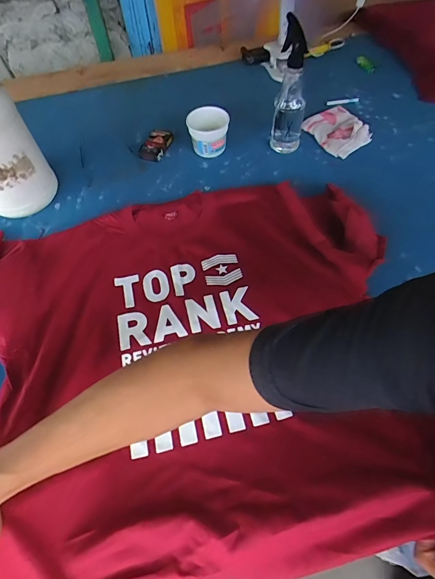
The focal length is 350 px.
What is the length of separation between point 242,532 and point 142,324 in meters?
0.34

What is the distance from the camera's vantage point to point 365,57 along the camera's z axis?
952 mm

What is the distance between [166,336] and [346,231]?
38.1cm

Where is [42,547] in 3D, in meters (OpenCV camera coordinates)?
(-0.199, 0.294, 0.396)

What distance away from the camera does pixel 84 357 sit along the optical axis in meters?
0.56

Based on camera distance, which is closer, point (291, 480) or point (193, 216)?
point (291, 480)

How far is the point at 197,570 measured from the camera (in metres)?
0.41

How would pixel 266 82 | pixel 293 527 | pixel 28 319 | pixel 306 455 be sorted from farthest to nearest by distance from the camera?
pixel 266 82 > pixel 28 319 > pixel 306 455 > pixel 293 527

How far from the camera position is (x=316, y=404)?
0.844 feet

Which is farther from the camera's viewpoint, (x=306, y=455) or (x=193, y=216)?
(x=193, y=216)

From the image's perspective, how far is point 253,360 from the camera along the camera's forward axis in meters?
0.27

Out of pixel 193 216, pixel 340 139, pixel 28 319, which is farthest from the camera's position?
pixel 340 139

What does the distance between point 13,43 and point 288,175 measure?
96.2 cm

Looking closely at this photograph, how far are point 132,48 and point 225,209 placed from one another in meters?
0.85

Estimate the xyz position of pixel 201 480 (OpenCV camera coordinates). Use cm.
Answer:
(-2.1, 25.8, 46.9)

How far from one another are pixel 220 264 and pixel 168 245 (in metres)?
0.12

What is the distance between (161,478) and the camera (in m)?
0.47

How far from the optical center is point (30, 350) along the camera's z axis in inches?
21.65

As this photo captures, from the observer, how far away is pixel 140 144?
0.85 m

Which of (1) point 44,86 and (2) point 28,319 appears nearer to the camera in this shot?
(2) point 28,319

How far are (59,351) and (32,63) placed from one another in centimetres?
103.3

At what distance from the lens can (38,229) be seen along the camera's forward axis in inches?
28.62

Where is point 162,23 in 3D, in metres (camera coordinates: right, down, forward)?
(-0.172, -0.832, 1.088)
